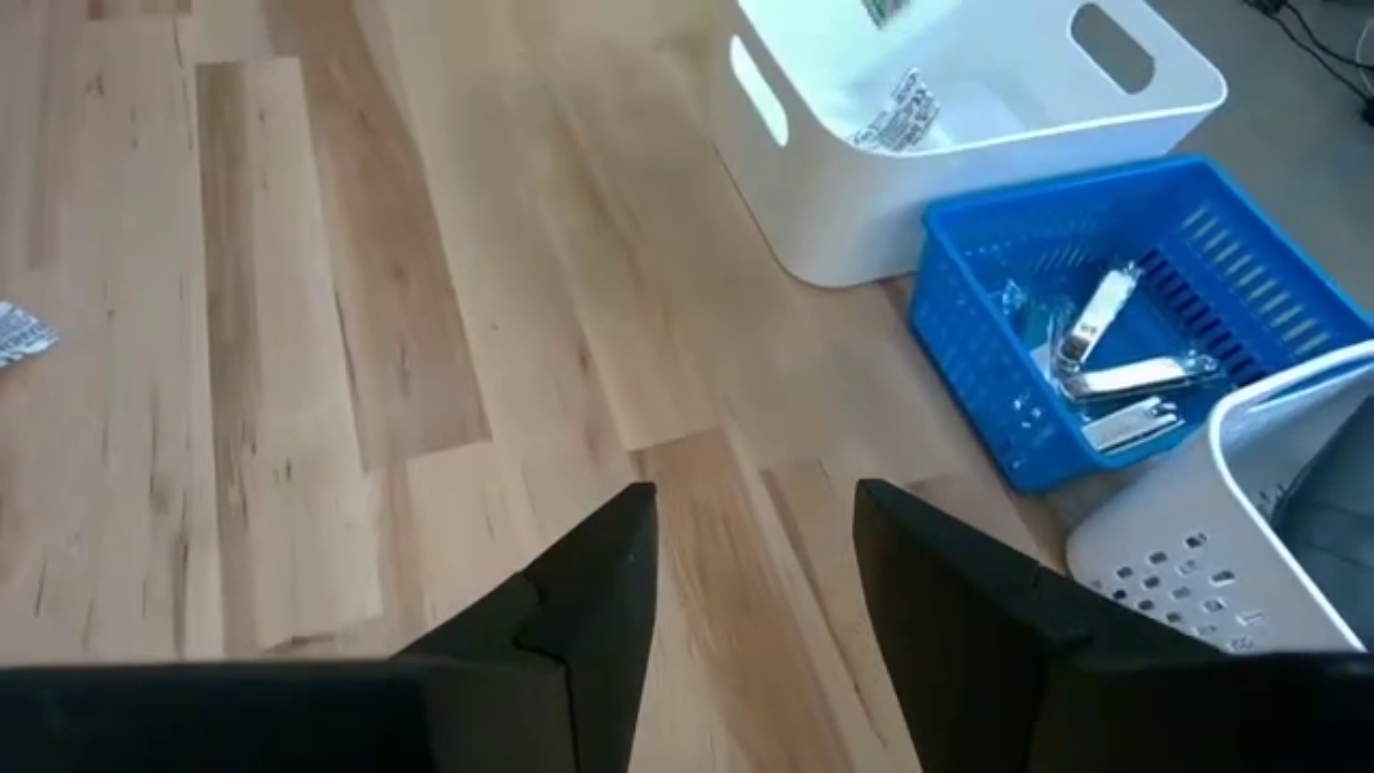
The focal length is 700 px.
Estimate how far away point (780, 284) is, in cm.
30.5
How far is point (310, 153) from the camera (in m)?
0.304
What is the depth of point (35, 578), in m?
0.202
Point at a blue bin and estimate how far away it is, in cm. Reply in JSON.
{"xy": [1237, 299], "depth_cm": 29.5}
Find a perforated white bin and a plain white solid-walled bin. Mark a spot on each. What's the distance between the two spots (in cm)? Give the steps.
Perforated white bin: pixel (1175, 550), depth ≈ 19.9 cm
Plain white solid-walled bin: pixel (842, 245), depth ≈ 28.1 cm
Difference across the image ≈ 13.2 cm
Depth difference = 28.1 - 19.9 = 8.2 cm
Total distance = √(difference across the image² + depth difference²) = √(13.2² + 8.2²) = 15.5 cm
